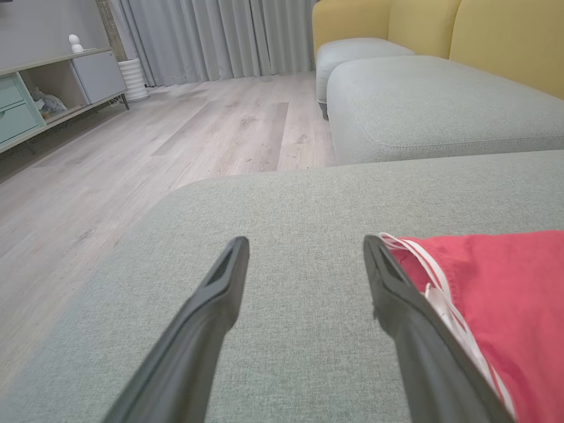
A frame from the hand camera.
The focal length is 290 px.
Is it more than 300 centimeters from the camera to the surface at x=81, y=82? No.
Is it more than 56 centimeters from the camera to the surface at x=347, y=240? No.
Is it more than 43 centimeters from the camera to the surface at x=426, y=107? Yes.
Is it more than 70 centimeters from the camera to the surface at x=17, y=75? Yes.
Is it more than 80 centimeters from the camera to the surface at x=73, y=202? Yes.
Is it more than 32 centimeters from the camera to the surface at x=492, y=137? Yes.
